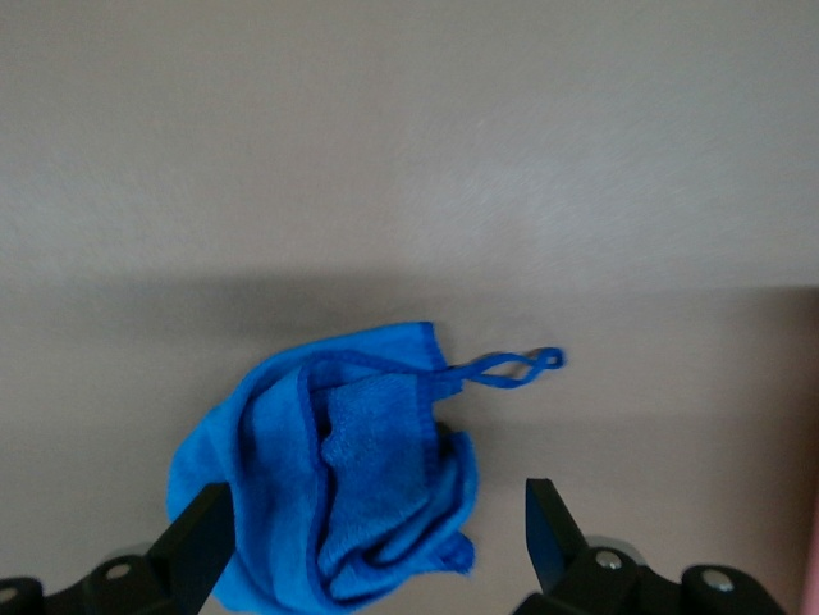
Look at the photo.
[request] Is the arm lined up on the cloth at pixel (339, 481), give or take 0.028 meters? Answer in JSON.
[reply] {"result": true}
